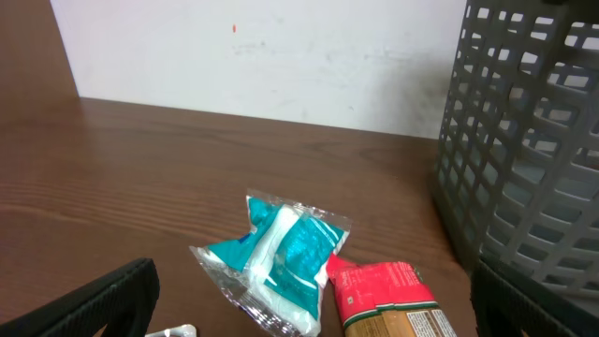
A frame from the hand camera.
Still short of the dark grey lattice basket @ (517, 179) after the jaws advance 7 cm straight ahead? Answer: Yes.
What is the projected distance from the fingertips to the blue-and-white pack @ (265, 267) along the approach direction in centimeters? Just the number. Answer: 10.2
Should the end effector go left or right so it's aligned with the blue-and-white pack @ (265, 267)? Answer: left
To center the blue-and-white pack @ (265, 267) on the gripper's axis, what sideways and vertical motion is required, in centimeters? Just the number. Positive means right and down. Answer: (-2.7, 9.5)
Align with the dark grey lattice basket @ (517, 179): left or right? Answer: right
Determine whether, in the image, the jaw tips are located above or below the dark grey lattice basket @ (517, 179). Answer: Below.
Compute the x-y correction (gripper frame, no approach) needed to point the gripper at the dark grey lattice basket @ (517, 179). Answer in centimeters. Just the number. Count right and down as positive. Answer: (16.2, 3.4)
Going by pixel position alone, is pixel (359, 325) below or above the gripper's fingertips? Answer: Below.
